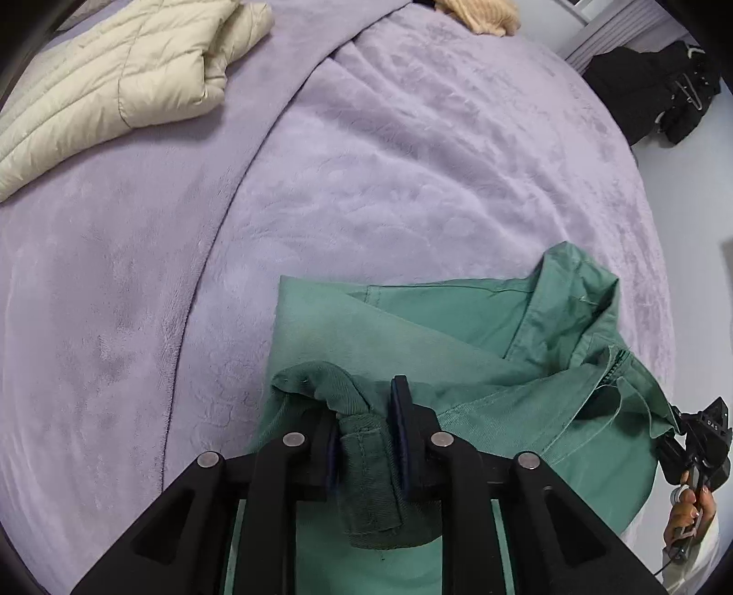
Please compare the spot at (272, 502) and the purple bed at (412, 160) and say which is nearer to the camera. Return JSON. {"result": "spot at (272, 502)"}
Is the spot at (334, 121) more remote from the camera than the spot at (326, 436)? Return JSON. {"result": true}
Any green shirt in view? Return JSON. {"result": true}
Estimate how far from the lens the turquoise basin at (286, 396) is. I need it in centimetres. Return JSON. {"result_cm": null}
